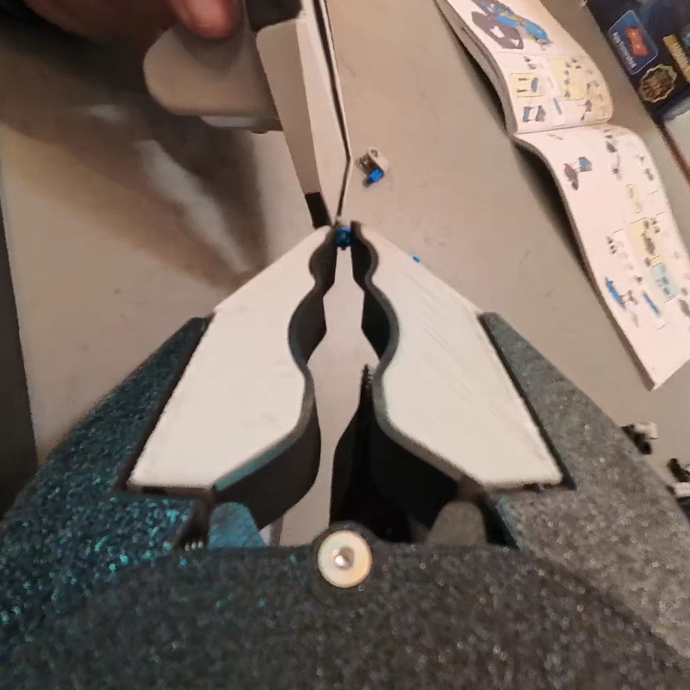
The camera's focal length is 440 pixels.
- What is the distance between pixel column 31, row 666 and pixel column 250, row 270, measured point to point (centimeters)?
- 14.6 cm
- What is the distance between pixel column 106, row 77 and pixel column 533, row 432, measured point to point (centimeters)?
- 20.5 cm
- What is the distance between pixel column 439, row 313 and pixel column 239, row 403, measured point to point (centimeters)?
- 4.5 cm
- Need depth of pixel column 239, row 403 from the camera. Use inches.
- 3.1 in
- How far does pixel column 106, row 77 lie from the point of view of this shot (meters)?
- 0.171 m
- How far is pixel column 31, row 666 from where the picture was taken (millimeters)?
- 50 mm
